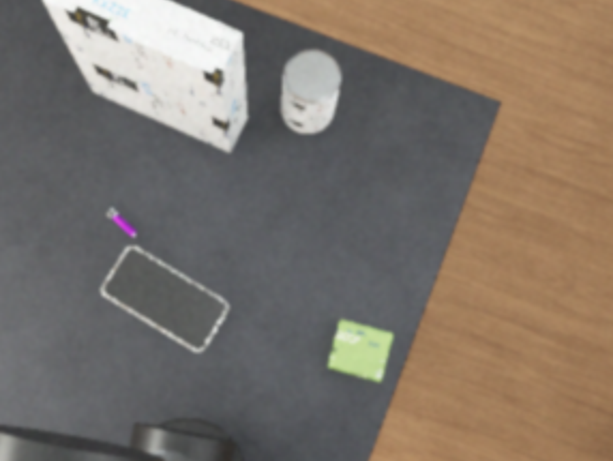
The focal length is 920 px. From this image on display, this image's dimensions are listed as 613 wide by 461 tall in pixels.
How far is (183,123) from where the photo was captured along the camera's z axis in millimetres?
1130

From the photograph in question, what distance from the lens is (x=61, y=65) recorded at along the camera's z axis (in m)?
1.179

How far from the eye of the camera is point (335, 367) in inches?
42.99

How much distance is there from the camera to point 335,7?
2.036 m

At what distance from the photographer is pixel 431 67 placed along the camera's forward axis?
2.019 m

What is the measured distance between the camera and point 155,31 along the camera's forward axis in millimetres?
907

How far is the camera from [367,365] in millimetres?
1094

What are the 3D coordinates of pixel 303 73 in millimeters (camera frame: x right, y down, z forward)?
(-4, -180, 1062)

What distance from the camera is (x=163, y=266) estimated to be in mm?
1127

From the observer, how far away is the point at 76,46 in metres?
1.014
